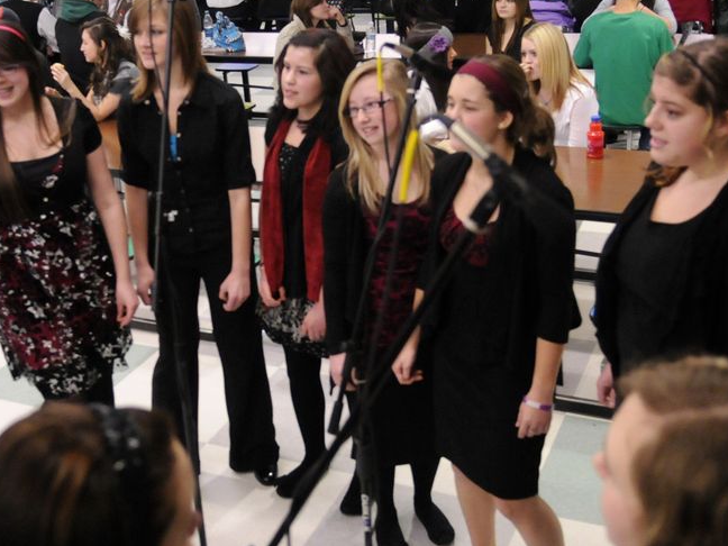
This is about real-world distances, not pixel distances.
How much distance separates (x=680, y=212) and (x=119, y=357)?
159 centimetres

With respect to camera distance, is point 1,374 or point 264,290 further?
point 1,374

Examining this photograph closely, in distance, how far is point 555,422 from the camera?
11.4 feet

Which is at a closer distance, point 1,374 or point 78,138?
point 78,138

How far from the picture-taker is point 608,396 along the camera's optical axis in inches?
92.1

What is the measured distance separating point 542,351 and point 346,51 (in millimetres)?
1056

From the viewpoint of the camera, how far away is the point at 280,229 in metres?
2.92

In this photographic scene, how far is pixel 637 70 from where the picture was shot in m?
4.31

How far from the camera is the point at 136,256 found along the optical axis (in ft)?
9.53

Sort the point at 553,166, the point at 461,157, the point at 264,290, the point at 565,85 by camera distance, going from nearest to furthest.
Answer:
1. the point at 461,157
2. the point at 553,166
3. the point at 264,290
4. the point at 565,85

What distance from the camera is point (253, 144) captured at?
468cm

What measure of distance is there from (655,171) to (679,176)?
11 centimetres

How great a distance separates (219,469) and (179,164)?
111cm

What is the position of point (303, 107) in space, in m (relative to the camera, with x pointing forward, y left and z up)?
(2.74, 0.17, 0.47)

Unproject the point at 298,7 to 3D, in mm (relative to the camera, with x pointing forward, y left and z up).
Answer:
(4848, 330, 1335)

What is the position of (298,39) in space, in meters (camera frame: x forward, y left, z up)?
(2.68, 0.18, 0.65)

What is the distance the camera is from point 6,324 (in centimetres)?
262

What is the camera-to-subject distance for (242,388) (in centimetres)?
311

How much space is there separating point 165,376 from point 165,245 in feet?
1.79

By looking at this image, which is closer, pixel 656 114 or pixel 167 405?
pixel 656 114

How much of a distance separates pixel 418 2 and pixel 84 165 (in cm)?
332

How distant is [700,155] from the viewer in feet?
6.60

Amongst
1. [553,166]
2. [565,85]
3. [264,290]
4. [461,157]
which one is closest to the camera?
[461,157]
